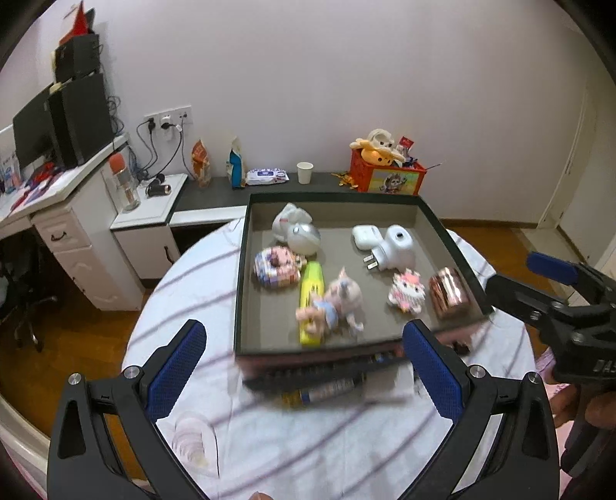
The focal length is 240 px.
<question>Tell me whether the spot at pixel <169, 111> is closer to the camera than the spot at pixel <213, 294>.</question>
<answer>no</answer>
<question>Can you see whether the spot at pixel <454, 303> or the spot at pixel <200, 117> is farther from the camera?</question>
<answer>the spot at pixel <200, 117></answer>
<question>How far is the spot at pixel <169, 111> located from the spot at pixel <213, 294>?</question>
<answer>1.005m</answer>
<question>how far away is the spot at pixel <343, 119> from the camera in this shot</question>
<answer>0.987m</answer>
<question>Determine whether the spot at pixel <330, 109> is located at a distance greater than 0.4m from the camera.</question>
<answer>yes</answer>
